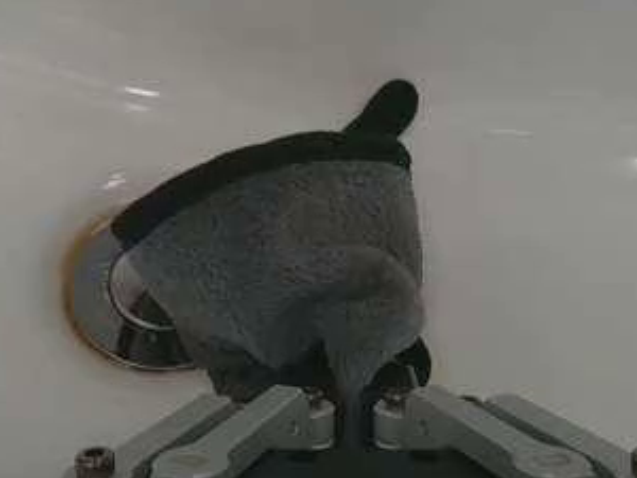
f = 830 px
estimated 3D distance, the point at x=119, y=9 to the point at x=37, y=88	3.6 centimetres
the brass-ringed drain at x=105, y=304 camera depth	24.5 centimetres
